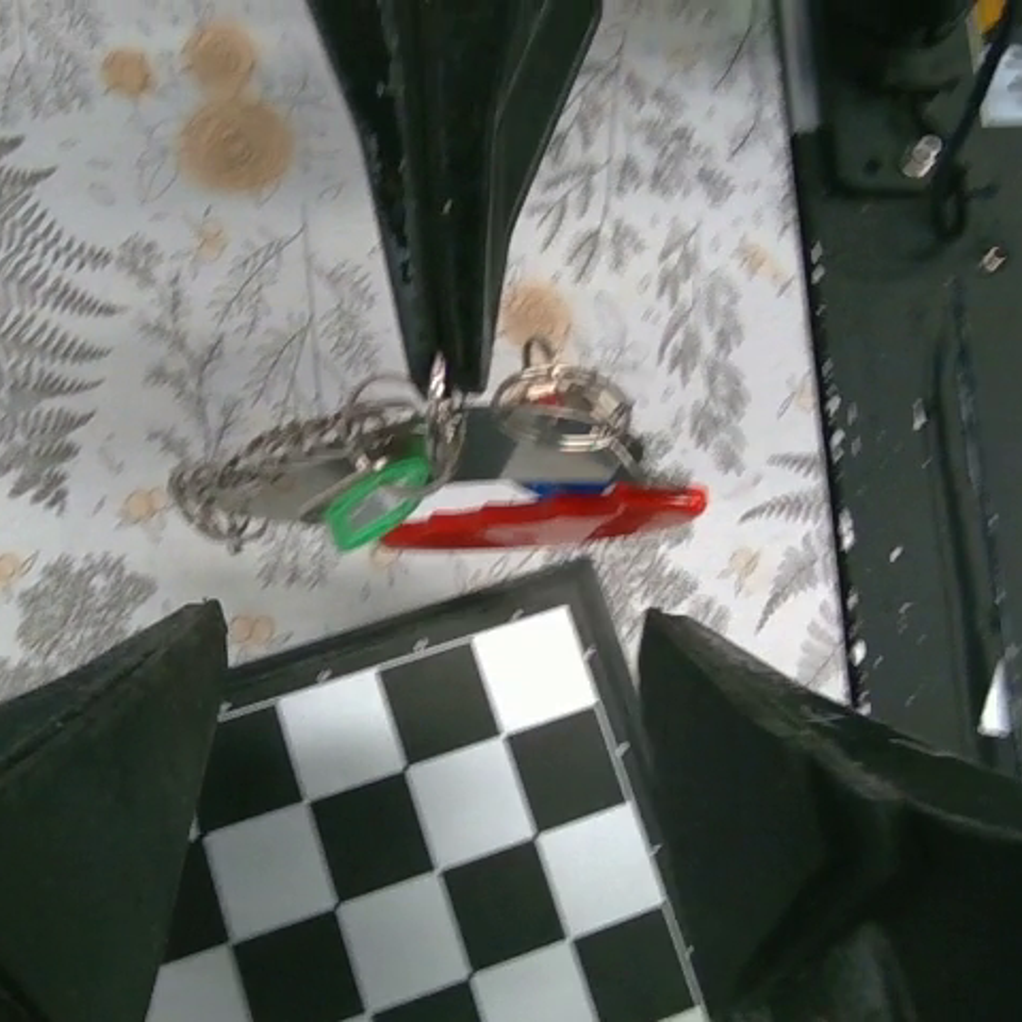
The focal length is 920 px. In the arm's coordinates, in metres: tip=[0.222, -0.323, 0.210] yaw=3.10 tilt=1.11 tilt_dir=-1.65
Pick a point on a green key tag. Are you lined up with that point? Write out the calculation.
Green key tag: at (365, 512)
Spot straight below the gripper: (397, 694)
Offset right in the picture ≈ -0.011 m
Offset up in the picture ≈ 0.024 m
Picture right, in the arm's axes = (cos(yaw), sin(yaw)) = (cos(3.10), sin(3.10)) = (-0.999, 0.042)
Picture up, in the arm's axes = (-sin(yaw), cos(yaw)) = (-0.042, -0.999)
Move = offset right × picture right + offset up × picture up = -0.011 × (-0.999, 0.042) + 0.024 × (-0.042, -0.999) = (0.010, -0.024) m
Goal = tip + move = (0.222, -0.323) + (0.010, -0.024) = (0.232, -0.347) m
Distance to move = √(0.010² + (-0.024)²) = 0.026 m
Lined up (within 0.02 m)? 0.026 ≥ 0.02, so no
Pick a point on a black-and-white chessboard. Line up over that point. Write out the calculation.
Black-and-white chessboard: at (420, 884)
Spot straight below the gripper: (397, 694)
Offset right in the picture ≈ 0.008 m
Offset up in the picture ≈ -0.063 m
Picture right, in the arm's axes = (cos(yaw), sin(yaw)) = (cos(3.10), sin(3.10)) = (-0.999, 0.042)
Picture up, in the arm's axes = (-sin(yaw), cos(yaw)) = (-0.042, -0.999)
Move = offset right × picture right + offset up × picture up = 0.008 × (-0.999, 0.042) + (-0.063) × (-0.042, -0.999) = (-0.005, 0.063) m
Goal = tip + move = (0.222, -0.323) + (-0.005, 0.063) = (0.217, -0.260) m
Distance to move = √((-0.005)² + 0.063²) = 0.063 m
Lined up already (within 0.02 m)? 0.063 ≥ 0.02, so no
